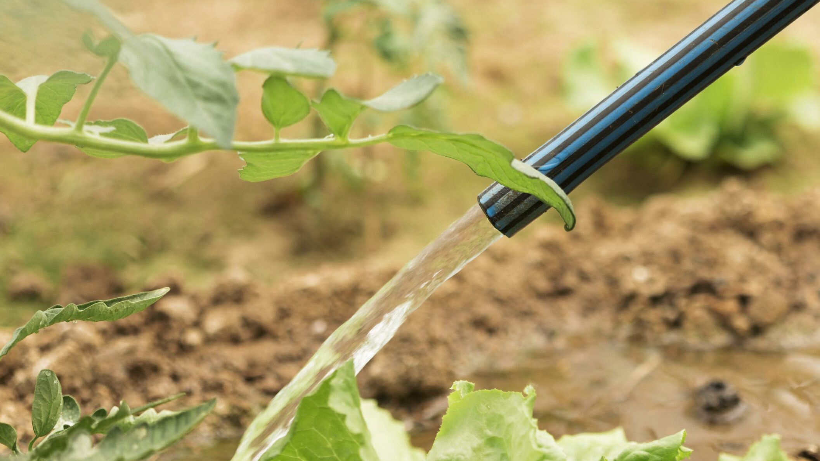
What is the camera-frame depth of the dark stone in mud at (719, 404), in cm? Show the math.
Opposite edges: (692, 402), (746, 403)
Actual size parallel to the image plane ≈ 14.9 cm
Apparent size = √((746 − 692)² + (403 − 402)²) = 54 px
Focal length ≈ 950 px
Depth = focal length × actual size ÷ apparent size = 950 × 14.9 ÷ 54 = 262.1 cm
